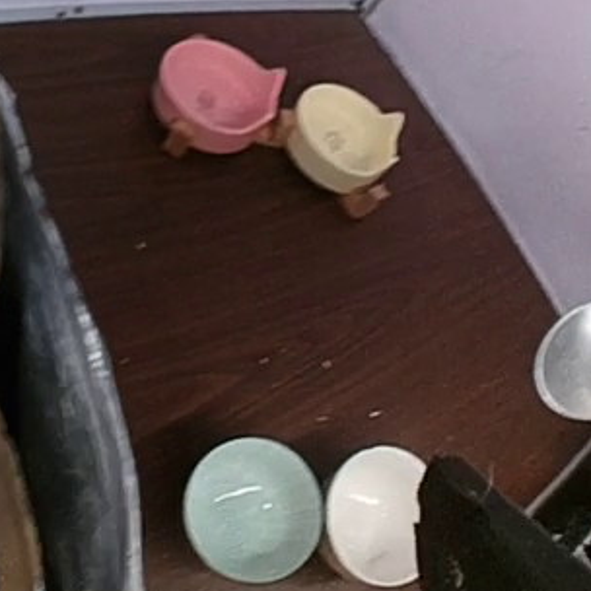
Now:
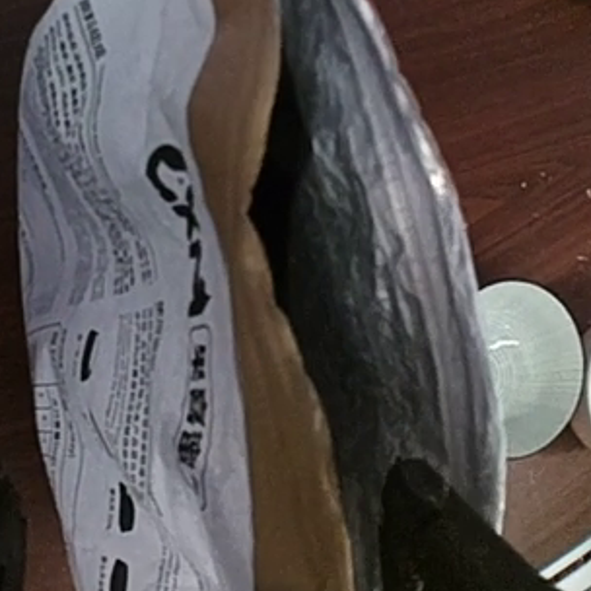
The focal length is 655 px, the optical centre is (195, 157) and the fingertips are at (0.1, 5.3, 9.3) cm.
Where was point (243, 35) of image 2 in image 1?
out of view
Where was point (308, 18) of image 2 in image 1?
[24, 240]
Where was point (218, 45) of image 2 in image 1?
out of view
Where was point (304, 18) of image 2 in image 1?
[22, 240]
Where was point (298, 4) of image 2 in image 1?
[20, 231]
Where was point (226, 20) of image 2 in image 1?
out of view
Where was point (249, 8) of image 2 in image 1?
out of view
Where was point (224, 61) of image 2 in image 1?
out of view
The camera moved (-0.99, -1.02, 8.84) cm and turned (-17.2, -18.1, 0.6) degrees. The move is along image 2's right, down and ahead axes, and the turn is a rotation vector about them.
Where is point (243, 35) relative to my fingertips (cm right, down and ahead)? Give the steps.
Match in image 1: out of view, so can't triangulate
Depth ~ 12.3 cm
Right of the camera = (x - centre x) * depth / focal length = (243 - 195) * 12.3 / 655 = 0.9 cm
Down from the camera = (y - centre y) * depth / focal length = (35 - 157) * 12.3 / 655 = -2.3 cm
Offset = (right, down, depth) - fingertips = (0.9, -2.3, 12.3) - (0.1, 5.3, 9.3) = (0.8, -7.6, 3.0) cm
Between the fingers? no
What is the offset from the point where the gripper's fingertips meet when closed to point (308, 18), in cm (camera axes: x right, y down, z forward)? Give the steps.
Match in image 1: (24, 240)
Lens distortion: too large to triangulate
Depth ~ 12.4 cm
Right of the camera = (x - centre x) * depth / focal length = (308 - 195) * 12.4 / 655 = 2.1 cm
Down from the camera = (y - centre y) * depth / focal length = (18 - 157) * 12.4 / 655 = -2.6 cm
Offset = (right, down, depth) - fingertips = (2.1, -2.6, 12.4) - (0.1, 5.3, 9.3) = (2.0, -7.9, 3.1) cm
Between the fingers? no
